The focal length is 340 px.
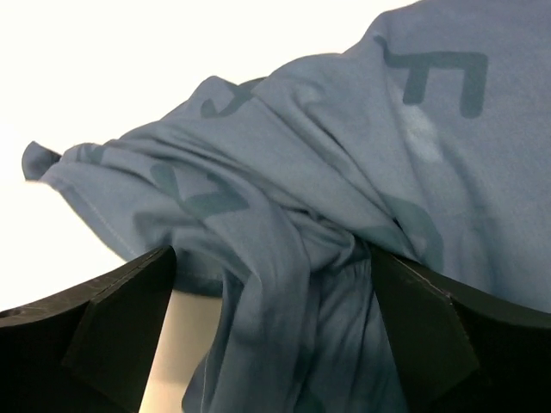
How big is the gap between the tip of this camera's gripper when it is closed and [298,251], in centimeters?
2.5

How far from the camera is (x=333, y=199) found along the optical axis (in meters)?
0.123

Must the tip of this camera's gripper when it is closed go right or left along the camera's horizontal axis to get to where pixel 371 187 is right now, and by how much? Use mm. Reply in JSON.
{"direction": "right", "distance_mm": 39}

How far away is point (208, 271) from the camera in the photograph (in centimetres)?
14.4

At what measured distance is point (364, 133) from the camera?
126 millimetres

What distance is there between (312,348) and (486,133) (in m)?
0.099

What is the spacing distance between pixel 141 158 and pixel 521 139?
0.487 ft

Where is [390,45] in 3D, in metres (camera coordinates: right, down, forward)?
(0.050, -0.071, 0.141)

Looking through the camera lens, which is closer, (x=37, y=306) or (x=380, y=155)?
(x=37, y=306)

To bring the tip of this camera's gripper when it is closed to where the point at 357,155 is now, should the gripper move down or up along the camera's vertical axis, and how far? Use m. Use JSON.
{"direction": "up", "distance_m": 0.039}

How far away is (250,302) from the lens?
0.119 meters

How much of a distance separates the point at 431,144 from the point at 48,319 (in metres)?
0.123

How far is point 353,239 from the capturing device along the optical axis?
0.134 meters

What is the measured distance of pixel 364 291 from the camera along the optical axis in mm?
135

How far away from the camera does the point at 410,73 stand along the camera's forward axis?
0.431 feet

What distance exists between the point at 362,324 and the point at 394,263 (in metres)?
0.028

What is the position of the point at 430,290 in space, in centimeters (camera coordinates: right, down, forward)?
(4.3, 2.1, 9.2)

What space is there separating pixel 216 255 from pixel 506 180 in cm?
10.7

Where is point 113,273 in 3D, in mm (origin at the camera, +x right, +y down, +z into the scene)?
(-51, 20, 108)

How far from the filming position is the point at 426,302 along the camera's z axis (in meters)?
0.093

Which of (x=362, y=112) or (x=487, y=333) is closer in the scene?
(x=487, y=333)

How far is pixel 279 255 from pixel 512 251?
7.7 cm

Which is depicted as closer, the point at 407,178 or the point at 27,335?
the point at 27,335

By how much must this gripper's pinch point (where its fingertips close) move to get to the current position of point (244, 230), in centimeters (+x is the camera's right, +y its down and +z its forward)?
(-0.7, -1.2, -2.3)

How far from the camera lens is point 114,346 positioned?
95mm
